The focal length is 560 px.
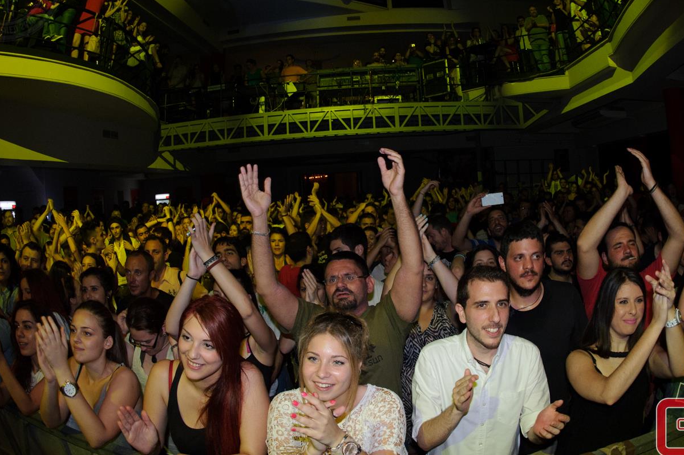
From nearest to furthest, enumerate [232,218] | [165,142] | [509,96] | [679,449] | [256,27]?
[679,449]
[232,218]
[509,96]
[165,142]
[256,27]

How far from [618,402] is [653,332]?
0.32 meters

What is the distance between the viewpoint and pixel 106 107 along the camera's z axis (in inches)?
471

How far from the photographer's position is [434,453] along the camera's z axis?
2275 millimetres

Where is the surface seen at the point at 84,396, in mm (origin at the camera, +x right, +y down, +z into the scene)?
(-1129, 741, 2543)

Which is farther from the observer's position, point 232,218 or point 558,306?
point 232,218

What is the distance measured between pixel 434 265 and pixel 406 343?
0.51 meters

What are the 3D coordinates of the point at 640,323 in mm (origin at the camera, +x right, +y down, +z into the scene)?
(1294, 414, 2371)

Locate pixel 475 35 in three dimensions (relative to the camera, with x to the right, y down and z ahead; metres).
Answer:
(3.74, -5.37, 15.16)

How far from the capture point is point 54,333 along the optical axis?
89.4 inches

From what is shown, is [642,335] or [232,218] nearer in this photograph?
[642,335]

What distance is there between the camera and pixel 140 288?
4.18 meters

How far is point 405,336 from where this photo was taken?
8.78 feet

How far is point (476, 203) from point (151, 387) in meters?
2.86

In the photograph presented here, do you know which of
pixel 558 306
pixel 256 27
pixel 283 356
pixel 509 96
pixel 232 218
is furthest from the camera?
pixel 256 27

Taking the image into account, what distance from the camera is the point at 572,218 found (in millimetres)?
7185

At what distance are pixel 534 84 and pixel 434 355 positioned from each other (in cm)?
1208

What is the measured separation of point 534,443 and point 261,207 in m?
1.65

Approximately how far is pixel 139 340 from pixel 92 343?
0.36 metres

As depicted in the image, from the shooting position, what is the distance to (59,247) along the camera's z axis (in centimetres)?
623

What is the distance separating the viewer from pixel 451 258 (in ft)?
15.3

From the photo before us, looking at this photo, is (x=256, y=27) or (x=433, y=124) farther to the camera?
(x=256, y=27)

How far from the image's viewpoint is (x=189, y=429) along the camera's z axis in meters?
2.18
